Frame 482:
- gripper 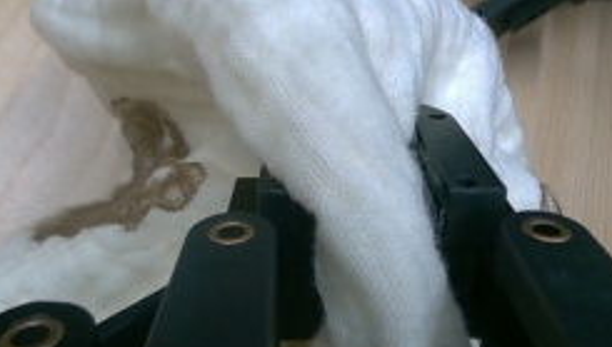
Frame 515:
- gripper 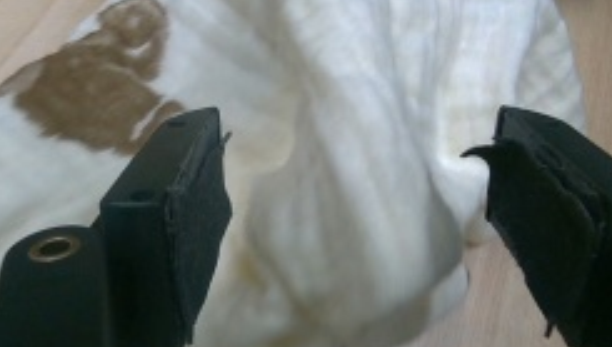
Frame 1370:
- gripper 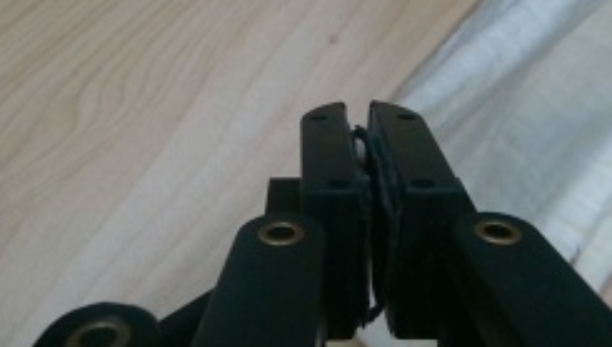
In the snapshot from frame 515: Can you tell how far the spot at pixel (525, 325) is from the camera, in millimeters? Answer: 155
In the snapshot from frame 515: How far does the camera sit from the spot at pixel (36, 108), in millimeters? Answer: 124
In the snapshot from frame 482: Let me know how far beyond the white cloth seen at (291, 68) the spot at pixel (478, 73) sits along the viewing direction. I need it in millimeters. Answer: 54
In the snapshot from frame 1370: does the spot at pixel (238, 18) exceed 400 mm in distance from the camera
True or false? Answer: False
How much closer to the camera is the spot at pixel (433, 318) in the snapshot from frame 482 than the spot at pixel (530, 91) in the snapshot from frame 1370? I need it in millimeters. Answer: 109
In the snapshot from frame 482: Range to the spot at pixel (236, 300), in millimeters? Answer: 63
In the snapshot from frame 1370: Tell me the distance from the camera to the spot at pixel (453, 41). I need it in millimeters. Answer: 197
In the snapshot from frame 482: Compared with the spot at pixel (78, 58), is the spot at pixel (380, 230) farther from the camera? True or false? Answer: False
